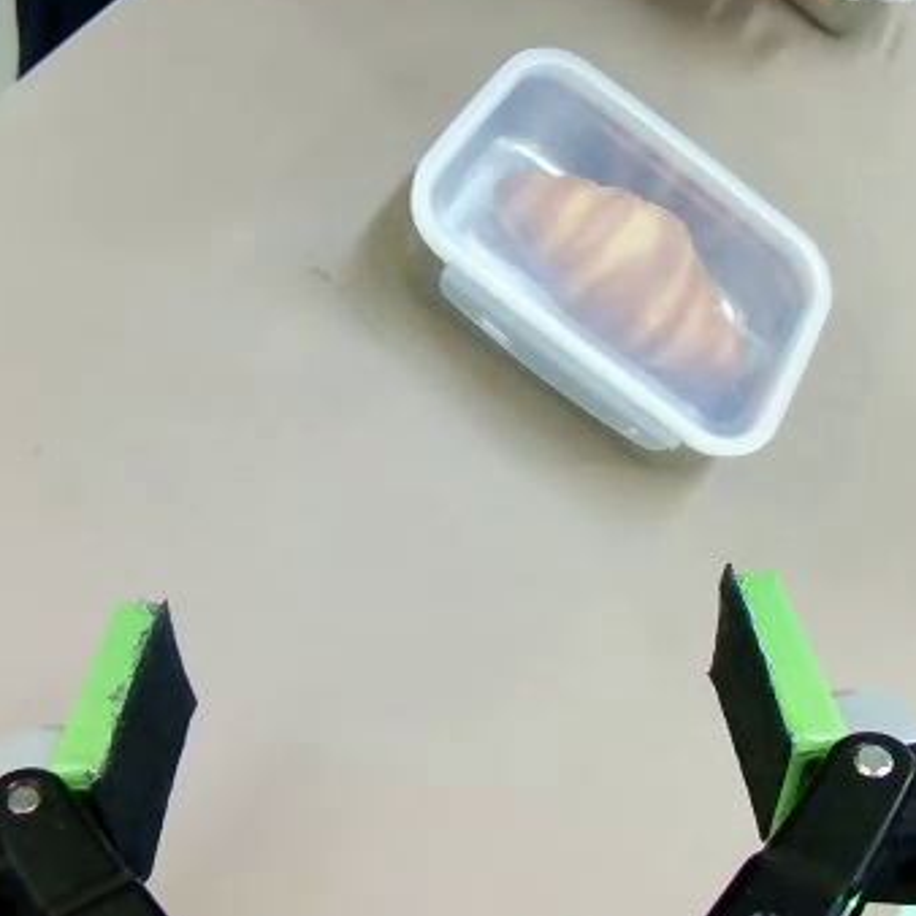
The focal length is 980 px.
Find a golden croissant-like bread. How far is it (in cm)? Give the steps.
Position in the image: (611, 253)
Endpoints: (505, 179), (740, 350)
Span in pixels = √((740 - 505)² + (350 - 179)²) = 291 px
Actual span ≈ 13.8 cm
Distance = focal length × actual span / span in pixels = 980 × 13.8 / 291 = 46.5 cm
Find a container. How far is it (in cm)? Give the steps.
Position in the image: (551, 117)
Endpoints: (448, 130), (791, 396)
Span in pixels = √((791 - 448)² + (396 - 130)²) = 434 px
Actual span ≈ 19.1 cm
Distance = focal length × actual span / span in pixels = 980 × 19.1 / 434 = 43.1 cm
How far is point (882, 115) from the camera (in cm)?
59.6
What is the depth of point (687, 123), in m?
0.538
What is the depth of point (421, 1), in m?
0.513
